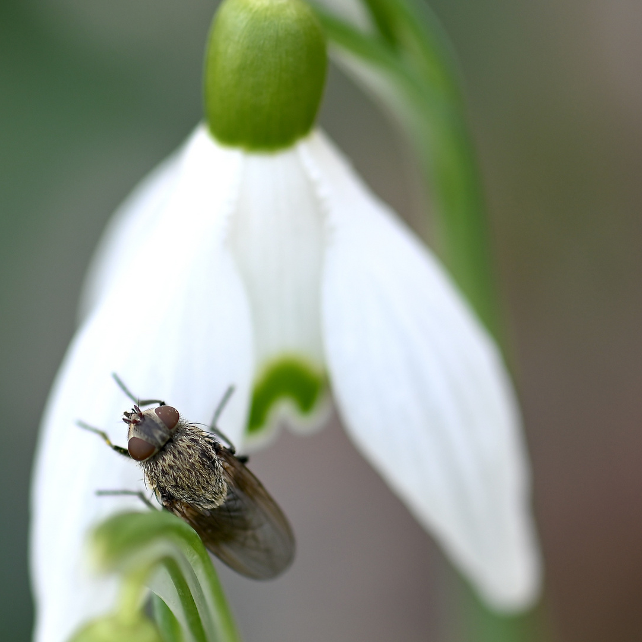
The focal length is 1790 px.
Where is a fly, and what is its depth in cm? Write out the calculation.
Pixel: (206, 485)
Endpoints: (113, 376), (286, 568)
Apparent size = √((286 - 113)² + (568 - 376)²) = 258 px
Physical size ≈ 1.0 cm
Depth = focal length · physical size / apparent size = 1790 · 1.0 / 258 = 6.9 cm
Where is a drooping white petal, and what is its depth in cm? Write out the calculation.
Pixel: (422, 387)
Endpoints: (312, 137), (521, 607)
Apparent size = √((521 - 312)² + (607 - 137)²) = 514 px
Physical size ≈ 2.0 cm
Depth = focal length · physical size / apparent size = 1790 · 2.0 / 514 = 7.0 cm
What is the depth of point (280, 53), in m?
0.07
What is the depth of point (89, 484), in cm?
6.9
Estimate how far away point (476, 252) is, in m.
0.08
